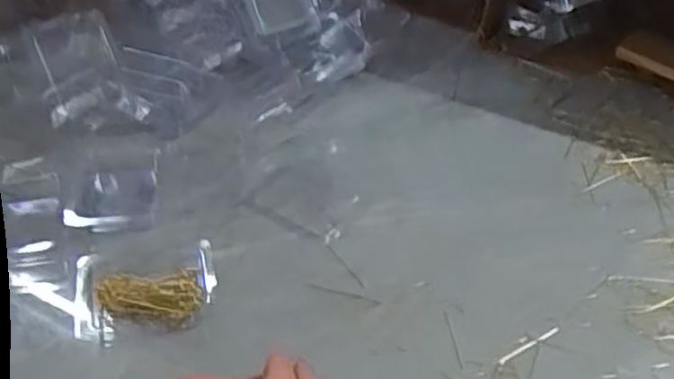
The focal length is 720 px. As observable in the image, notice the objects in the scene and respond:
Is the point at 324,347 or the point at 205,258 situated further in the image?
the point at 205,258

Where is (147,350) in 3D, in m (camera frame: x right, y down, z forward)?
(-0.125, 0.107, 0.476)

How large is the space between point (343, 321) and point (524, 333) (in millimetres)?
123

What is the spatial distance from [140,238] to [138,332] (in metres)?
0.098

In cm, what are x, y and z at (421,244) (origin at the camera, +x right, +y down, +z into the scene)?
(6.5, 4.2, 54.9)

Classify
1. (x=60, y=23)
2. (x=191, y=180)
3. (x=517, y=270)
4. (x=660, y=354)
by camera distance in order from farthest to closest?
(x=60, y=23)
(x=191, y=180)
(x=517, y=270)
(x=660, y=354)

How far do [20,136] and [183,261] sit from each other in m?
0.234

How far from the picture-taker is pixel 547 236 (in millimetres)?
559

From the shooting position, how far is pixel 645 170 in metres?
0.624

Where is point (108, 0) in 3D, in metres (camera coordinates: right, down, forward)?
(-0.257, -0.213, 0.808)

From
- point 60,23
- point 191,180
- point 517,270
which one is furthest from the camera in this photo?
point 60,23

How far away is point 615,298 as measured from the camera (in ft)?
1.686

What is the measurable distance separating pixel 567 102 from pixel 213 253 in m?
0.377

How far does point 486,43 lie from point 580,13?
99mm

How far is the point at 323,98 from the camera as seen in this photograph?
699 millimetres

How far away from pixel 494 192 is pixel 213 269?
9.27 inches

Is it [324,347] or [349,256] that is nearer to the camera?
[324,347]

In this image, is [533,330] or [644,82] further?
[644,82]

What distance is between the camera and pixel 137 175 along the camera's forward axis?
0.600 metres

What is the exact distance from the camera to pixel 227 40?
0.729 metres

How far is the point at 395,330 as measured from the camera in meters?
0.492

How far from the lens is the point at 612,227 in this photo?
573mm

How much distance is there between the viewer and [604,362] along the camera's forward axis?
0.475 m
